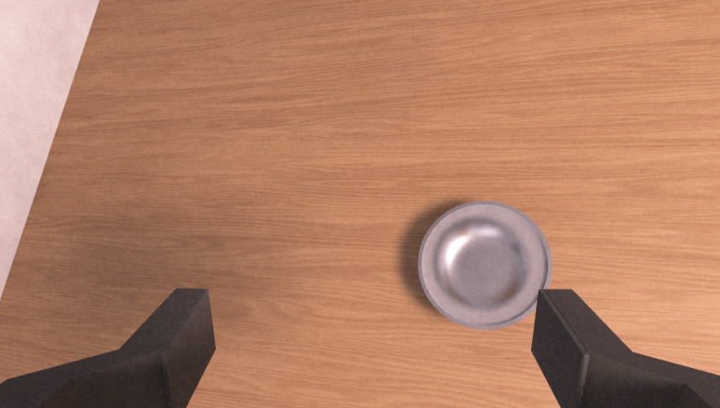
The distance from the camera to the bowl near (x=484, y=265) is 15 inches.
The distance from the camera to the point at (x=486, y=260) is 15 inches.
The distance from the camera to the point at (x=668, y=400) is 4 inches.
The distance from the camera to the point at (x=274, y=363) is 17 inches.
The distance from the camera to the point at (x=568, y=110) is 16 inches.
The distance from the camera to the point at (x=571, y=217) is 15 inches.
